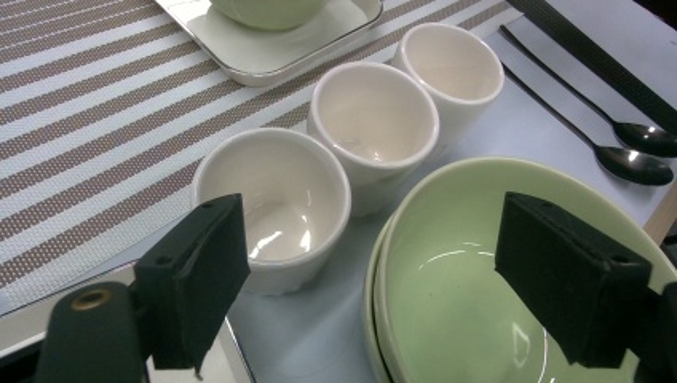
Comparing the surface at (572,56) and the surface at (7,158), the smaller distance from the camera belongs to the surface at (7,158).
From the lens, the surface at (237,331) is about 17 cm away.
Seen from the camera, the surface at (75,184) lies at a depth of 19 cm.
The image puts the surface at (406,296) at a depth of 17 cm.
The distance from the surface at (75,184) to the surface at (8,292) is 6 cm.
